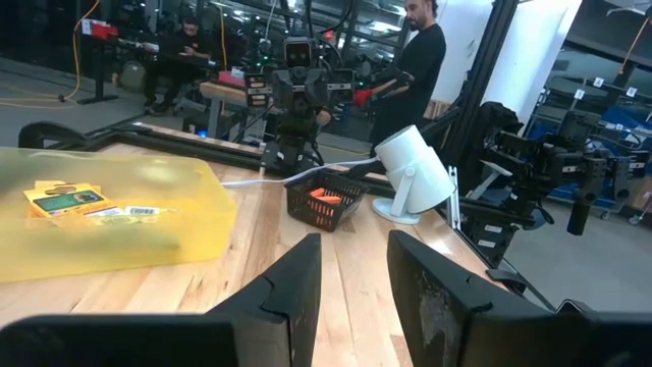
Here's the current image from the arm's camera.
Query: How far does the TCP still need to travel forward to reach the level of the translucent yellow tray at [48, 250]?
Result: 6.5 in
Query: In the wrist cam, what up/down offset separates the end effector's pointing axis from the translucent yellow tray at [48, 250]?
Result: down by 4.0 in
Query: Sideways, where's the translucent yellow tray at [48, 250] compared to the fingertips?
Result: left by 10.5 in
